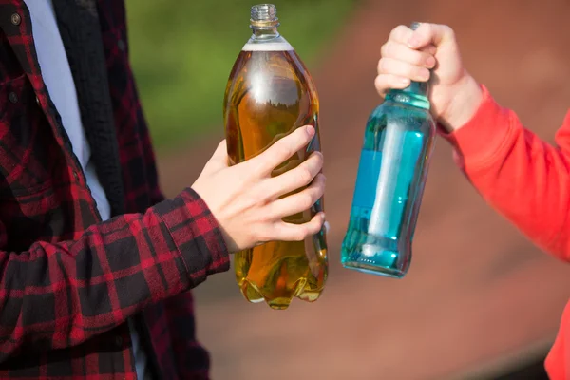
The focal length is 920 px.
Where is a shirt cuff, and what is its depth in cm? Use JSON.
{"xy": [196, 236], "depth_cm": 93.7}
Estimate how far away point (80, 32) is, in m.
1.11
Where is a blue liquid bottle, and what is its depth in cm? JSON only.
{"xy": [390, 182], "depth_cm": 103.1}
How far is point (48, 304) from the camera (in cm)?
92.6
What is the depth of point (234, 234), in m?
0.94
